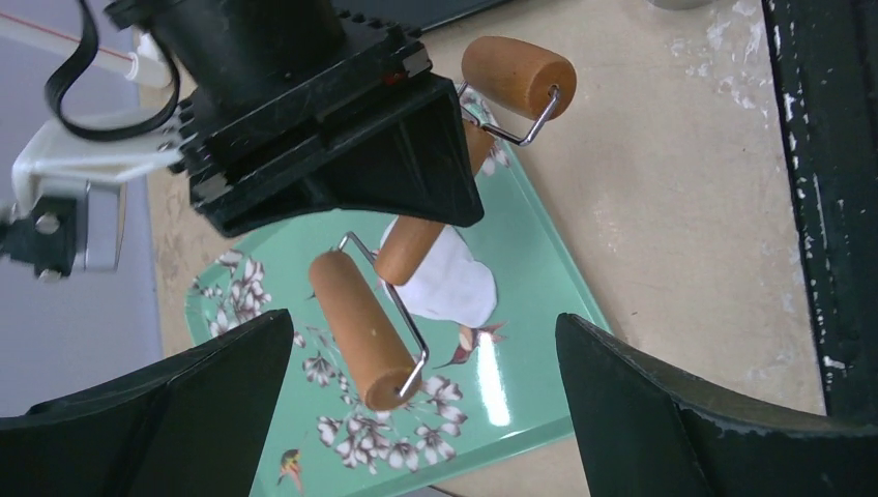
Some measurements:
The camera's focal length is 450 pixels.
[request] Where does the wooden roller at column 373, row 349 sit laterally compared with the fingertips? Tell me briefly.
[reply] Just about 1.1 in left.
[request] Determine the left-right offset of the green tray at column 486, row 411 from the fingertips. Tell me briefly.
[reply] Maybe 1.7 in right.
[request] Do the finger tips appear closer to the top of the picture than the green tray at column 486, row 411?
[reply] Yes.
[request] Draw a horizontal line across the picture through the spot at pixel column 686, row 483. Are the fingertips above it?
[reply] Yes.
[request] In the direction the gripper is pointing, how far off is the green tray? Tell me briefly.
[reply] Around 2.9 in forward.
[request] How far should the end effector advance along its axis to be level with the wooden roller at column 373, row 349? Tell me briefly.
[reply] That'd be 1.0 in.
